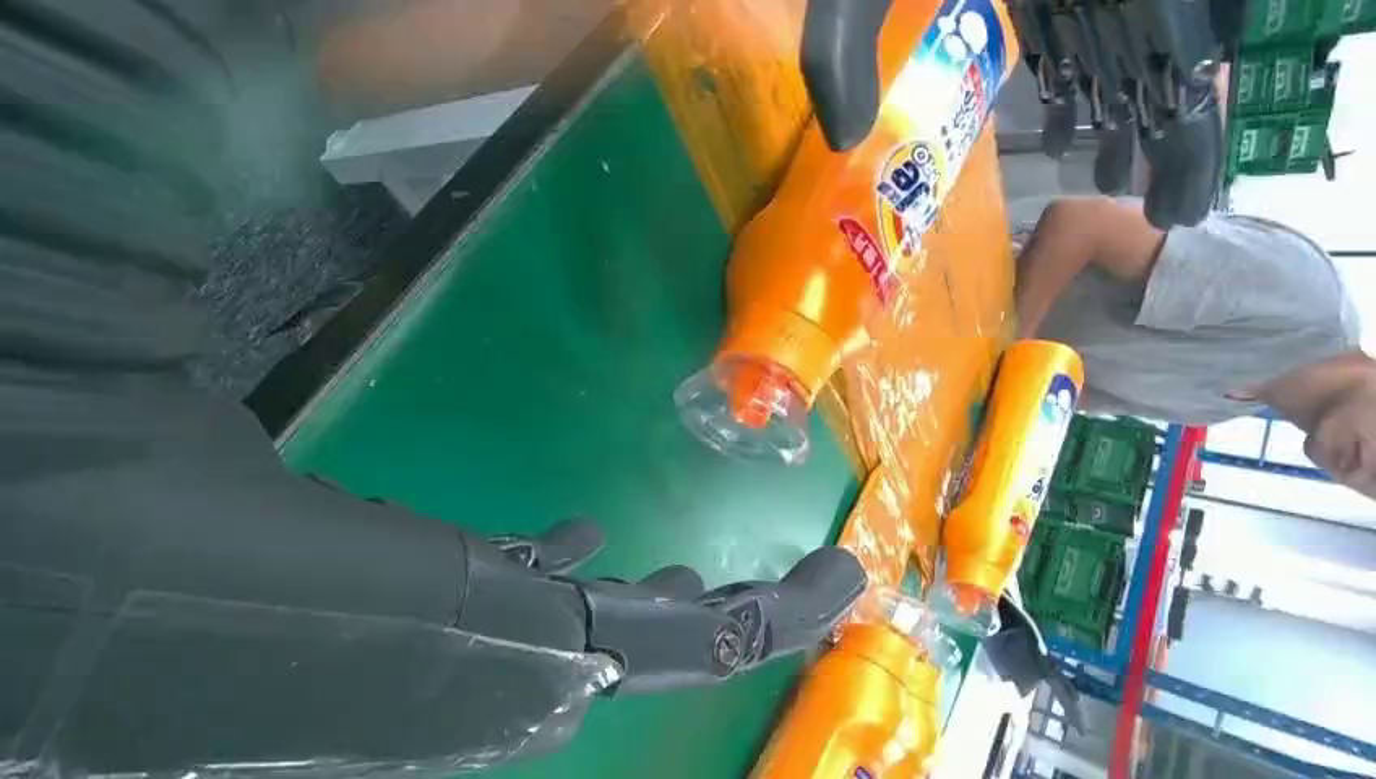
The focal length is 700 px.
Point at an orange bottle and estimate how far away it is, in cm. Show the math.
Location: (828, 244)
Endpoints: (782, 181), (915, 256)
Span in pixels = sqrt((915 - 782)^2 + (256 - 181)^2) = 153 px
True span ≈ 7.1 cm
Distance = focal length * true span / span in pixels = 700 * 7.1 / 153 = 32.5 cm
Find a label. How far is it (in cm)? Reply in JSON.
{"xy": [948, 81], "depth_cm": 32.5}
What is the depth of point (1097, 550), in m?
2.449
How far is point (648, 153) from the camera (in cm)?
28.1
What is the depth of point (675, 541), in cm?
34.0
